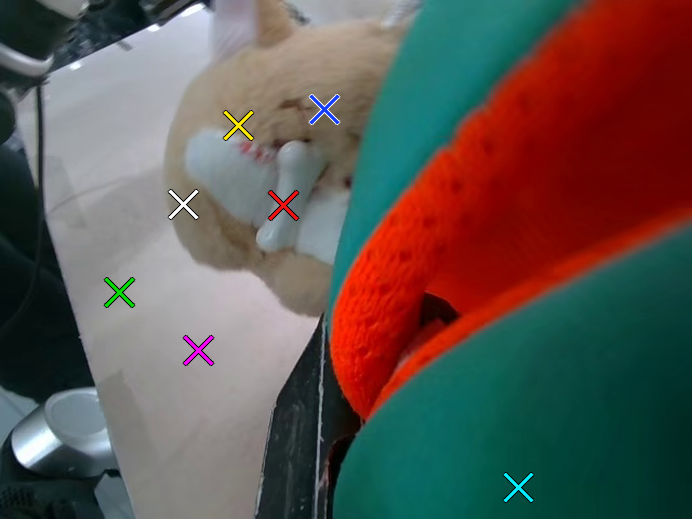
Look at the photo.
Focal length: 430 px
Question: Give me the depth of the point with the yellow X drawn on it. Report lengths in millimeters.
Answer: about 101 mm

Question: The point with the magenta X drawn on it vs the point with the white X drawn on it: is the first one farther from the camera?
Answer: yep

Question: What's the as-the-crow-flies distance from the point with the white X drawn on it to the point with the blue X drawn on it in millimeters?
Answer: about 47 mm

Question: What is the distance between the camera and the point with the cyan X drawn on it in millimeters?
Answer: about 45 mm

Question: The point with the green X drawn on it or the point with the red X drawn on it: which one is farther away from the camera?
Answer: the point with the green X drawn on it

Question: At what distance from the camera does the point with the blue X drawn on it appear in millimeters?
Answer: about 95 mm

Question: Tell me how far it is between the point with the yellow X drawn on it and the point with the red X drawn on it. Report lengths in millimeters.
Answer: about 22 mm

